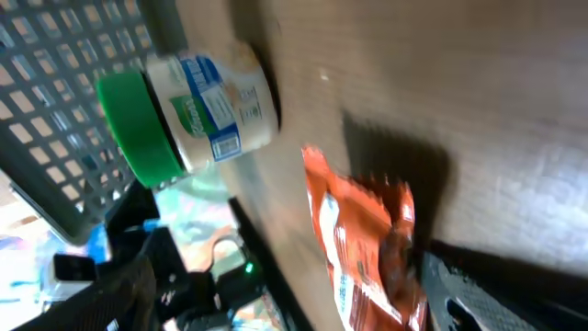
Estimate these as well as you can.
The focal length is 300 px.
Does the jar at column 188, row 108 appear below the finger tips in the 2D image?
no
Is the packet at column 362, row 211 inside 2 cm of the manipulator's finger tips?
no
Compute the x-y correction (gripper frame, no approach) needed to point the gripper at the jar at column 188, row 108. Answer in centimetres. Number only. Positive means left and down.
+5.2, -3.4
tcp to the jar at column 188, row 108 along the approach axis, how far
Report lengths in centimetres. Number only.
7.7
